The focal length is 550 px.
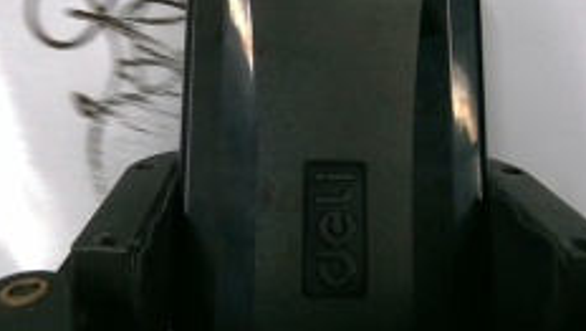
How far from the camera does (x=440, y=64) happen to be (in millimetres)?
79

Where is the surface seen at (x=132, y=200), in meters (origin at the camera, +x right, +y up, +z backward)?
(-0.022, -0.005, -0.074)

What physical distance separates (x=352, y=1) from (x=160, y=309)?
5.0 centimetres

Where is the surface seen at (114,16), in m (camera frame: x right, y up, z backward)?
(-0.038, 0.032, -0.116)

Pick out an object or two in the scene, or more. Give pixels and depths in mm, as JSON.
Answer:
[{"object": "scribble", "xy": [119, 39], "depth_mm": 115}, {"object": "eraser", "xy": [334, 77], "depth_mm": 78}]

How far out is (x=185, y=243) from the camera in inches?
2.95

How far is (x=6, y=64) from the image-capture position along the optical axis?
112mm

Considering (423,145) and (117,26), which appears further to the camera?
(117,26)

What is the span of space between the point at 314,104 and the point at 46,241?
0.065 meters

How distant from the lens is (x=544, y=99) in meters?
0.124

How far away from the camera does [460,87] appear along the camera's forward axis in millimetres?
79

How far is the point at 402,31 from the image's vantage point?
0.079m

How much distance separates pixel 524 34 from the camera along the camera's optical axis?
126 mm

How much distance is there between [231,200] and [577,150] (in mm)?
86

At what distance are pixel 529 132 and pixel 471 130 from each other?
52 millimetres

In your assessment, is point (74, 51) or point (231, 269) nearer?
point (231, 269)

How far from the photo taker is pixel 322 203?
2.96 inches
